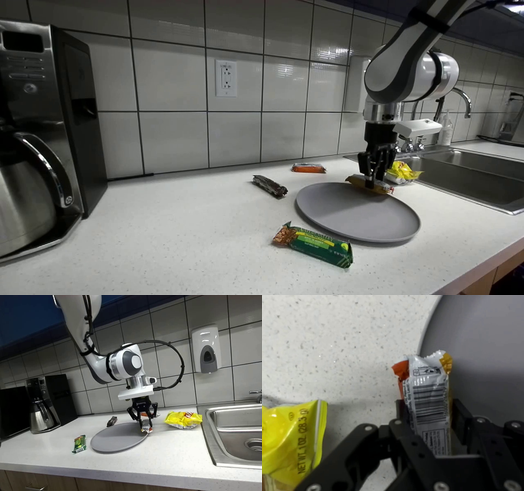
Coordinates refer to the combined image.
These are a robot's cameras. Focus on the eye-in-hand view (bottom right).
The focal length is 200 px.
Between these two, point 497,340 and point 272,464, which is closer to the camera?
point 272,464

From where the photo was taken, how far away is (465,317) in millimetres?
170

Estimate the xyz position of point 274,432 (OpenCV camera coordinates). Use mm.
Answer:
(-91, 31, 154)

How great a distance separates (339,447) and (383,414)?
105 mm

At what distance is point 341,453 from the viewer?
0.097 m

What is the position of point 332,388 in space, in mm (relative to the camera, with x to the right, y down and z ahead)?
(-60, -5, 197)

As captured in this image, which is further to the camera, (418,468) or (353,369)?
(353,369)

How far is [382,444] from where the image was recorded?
0.121 m

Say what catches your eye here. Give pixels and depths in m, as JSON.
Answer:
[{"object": "snack bar", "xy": [431, 376], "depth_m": 0.148}, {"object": "yellow snack bag", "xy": [269, 439], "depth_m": 0.156}]

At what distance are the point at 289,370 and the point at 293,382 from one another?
12 millimetres

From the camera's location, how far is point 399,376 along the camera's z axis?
0.158 meters

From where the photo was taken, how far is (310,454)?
157mm

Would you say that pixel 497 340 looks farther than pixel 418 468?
Yes

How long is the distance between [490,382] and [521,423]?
0.235 feet

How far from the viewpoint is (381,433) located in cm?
12.4

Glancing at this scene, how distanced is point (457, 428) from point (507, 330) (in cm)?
9.7

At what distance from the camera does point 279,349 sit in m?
0.184

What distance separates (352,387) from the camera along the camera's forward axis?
0.643 ft
